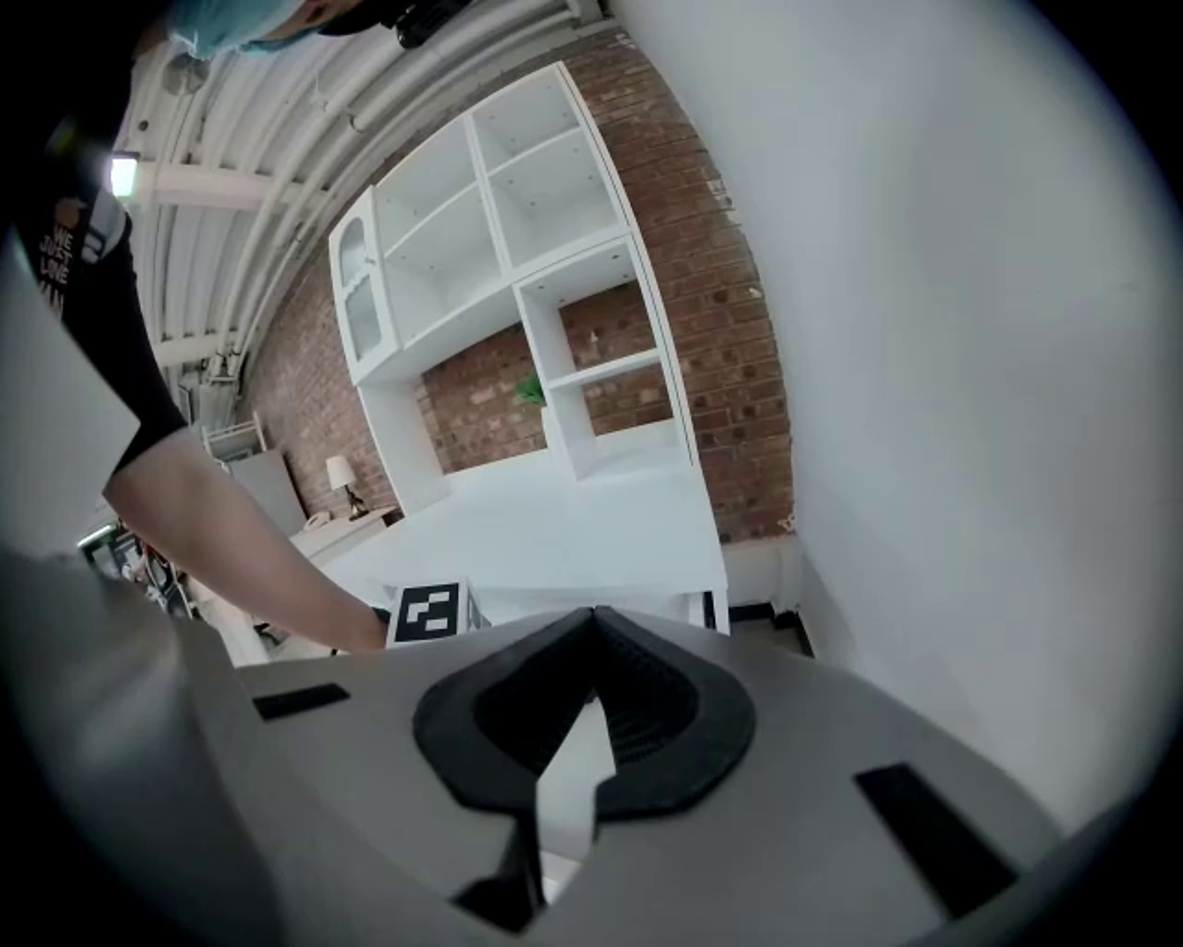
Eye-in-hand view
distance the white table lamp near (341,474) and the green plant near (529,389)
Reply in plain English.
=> Close to 139.4 centimetres.
